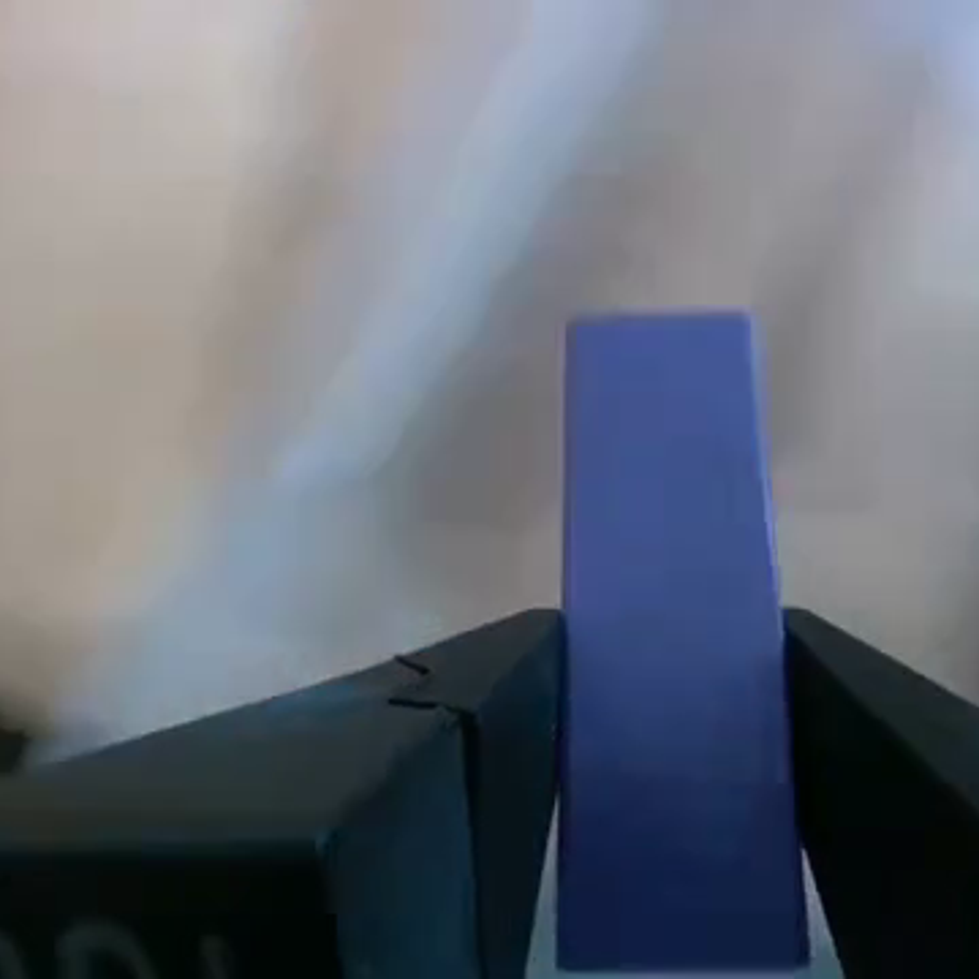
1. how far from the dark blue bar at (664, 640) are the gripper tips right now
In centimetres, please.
1.5 cm.
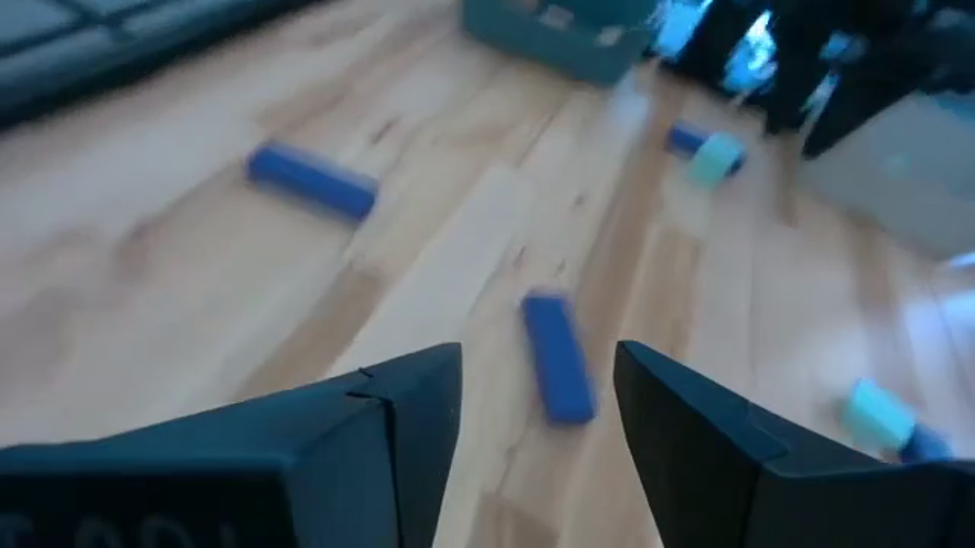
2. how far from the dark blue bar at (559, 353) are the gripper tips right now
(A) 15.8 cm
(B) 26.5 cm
A
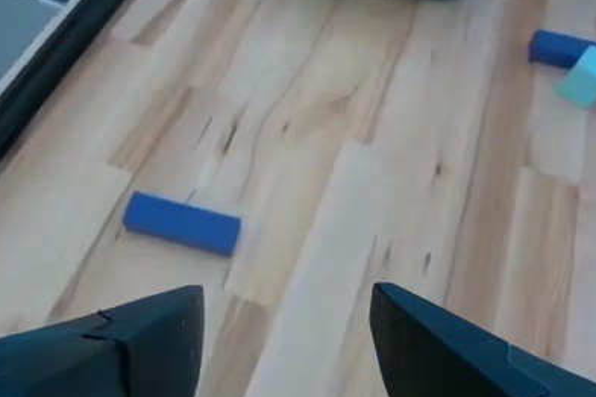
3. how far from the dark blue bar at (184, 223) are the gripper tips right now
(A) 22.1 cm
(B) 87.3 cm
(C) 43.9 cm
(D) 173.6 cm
A
